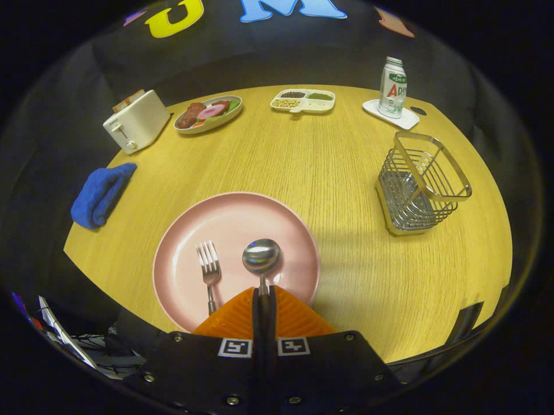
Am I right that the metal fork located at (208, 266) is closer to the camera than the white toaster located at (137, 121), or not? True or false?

True

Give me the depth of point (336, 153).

About 28.2 cm

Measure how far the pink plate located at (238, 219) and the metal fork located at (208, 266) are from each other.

About 7.2 cm

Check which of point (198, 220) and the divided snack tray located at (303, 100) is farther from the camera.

The divided snack tray located at (303, 100)

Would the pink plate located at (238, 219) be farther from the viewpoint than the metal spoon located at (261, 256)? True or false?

True

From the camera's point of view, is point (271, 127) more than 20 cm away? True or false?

True

